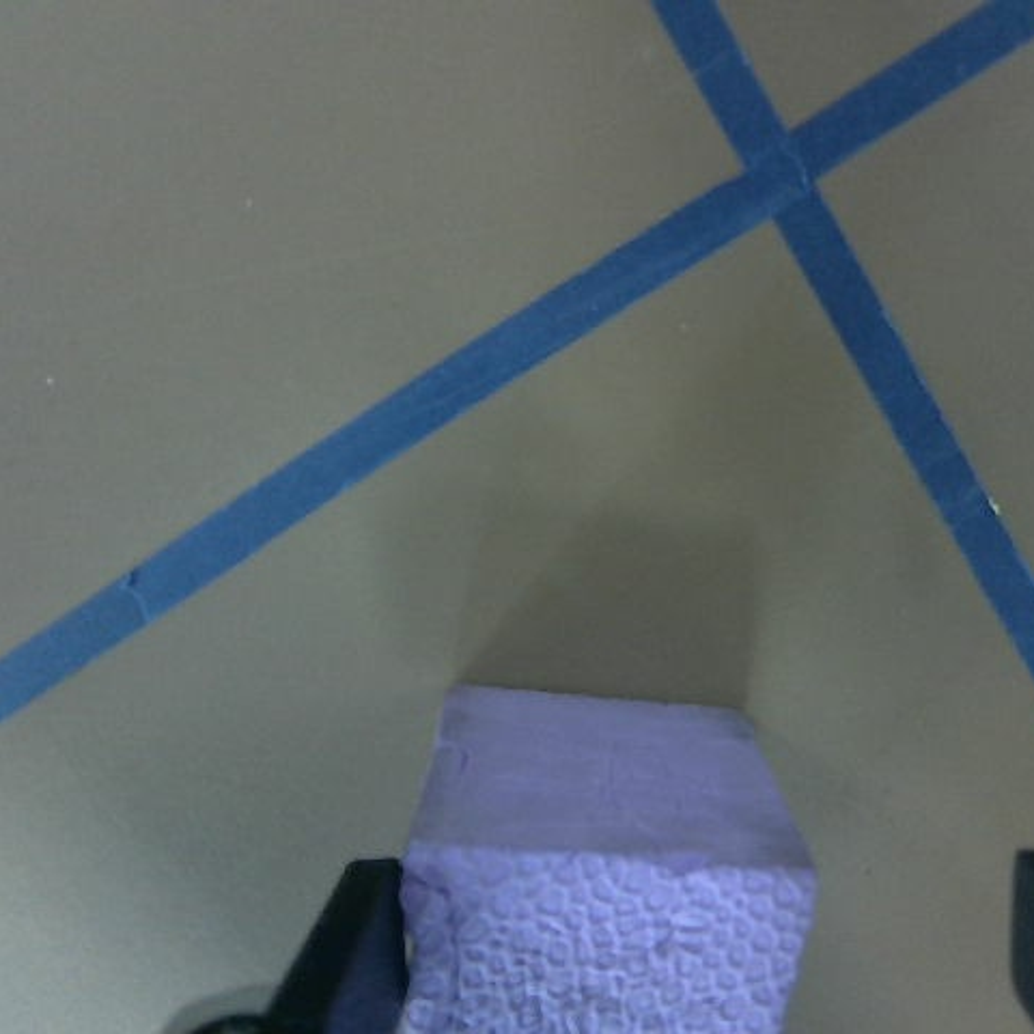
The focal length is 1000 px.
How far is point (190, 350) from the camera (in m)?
0.180
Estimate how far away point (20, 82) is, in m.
0.170
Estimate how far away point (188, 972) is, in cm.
20.3
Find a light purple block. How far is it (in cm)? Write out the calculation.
Location: (608, 867)
Edges: (406, 859), (811, 866)
Span in the image = sqrt((811 - 406)**2 + (866 - 859)**2) = 405 px
Actual span ~ 5.7 cm
Depth = focal length * actual span / span in the image = 1000 * 5.7 / 405 = 14.1 cm
